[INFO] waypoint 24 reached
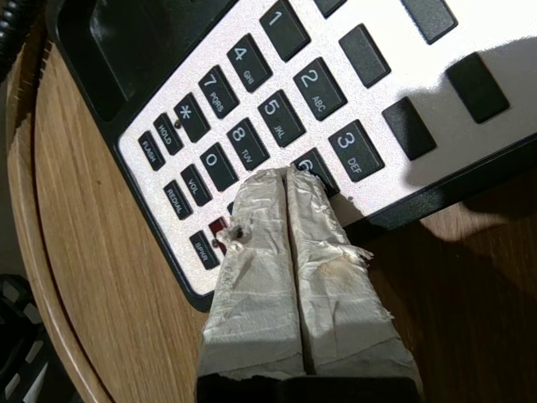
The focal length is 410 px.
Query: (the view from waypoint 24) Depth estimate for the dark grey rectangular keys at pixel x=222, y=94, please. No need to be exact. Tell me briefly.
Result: That's 131 millimeters.
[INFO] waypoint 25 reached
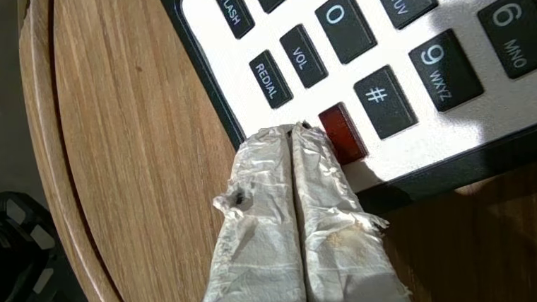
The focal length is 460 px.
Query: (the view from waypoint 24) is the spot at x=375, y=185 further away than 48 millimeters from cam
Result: Yes
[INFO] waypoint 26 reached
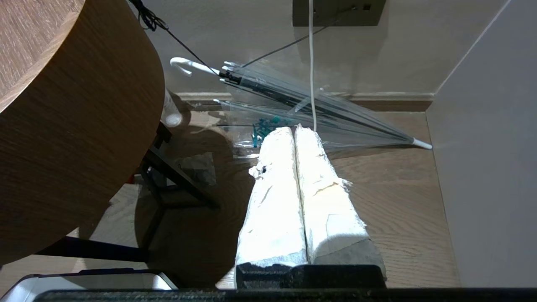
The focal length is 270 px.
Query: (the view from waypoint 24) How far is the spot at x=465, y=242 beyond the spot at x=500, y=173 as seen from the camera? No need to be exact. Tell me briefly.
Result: That's about 48 millimeters.
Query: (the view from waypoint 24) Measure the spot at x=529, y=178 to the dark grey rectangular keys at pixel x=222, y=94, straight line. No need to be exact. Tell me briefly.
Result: roughly 101 millimeters
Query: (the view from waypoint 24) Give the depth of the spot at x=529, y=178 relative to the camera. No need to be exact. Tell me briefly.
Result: Approximately 132 millimeters.
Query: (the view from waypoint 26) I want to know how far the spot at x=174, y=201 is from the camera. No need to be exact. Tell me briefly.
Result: 748 millimeters.
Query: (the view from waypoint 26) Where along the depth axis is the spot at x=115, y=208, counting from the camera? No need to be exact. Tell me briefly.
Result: About 779 millimeters.
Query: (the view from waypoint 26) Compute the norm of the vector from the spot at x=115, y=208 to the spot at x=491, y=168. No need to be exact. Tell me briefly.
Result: roughly 936 millimeters
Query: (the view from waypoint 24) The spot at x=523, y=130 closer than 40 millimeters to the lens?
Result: No
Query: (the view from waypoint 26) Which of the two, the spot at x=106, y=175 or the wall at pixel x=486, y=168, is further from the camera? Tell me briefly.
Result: It would be the wall at pixel x=486, y=168.
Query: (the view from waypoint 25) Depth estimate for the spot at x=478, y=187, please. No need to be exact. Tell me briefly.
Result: Close to 137 millimeters.
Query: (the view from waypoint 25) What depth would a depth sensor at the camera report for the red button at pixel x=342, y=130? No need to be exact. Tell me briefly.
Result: About 116 millimeters from the camera.
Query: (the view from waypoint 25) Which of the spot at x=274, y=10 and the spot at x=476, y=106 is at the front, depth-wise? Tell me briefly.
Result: I'd say the spot at x=476, y=106.
